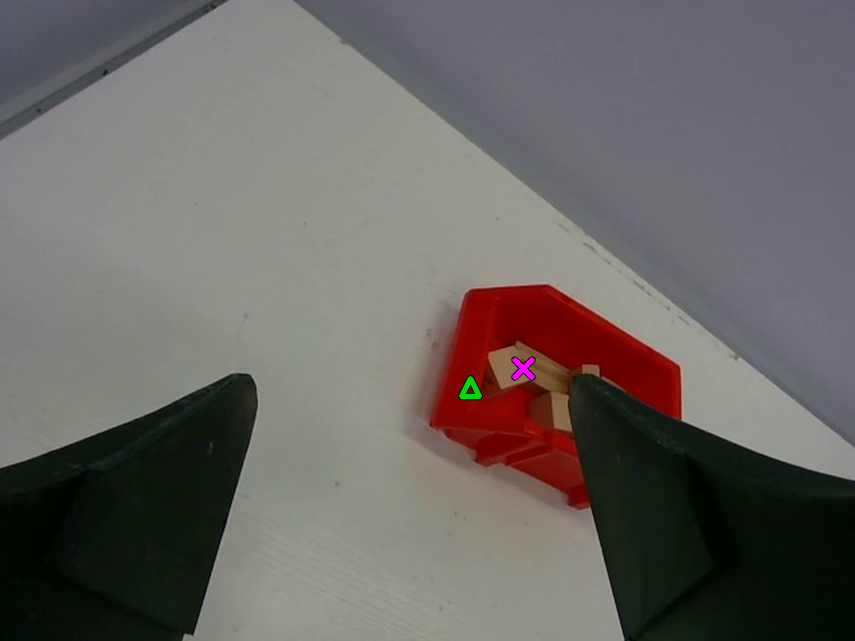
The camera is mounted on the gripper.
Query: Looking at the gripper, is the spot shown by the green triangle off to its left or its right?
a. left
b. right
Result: b
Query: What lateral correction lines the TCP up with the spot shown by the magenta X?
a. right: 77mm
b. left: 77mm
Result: a
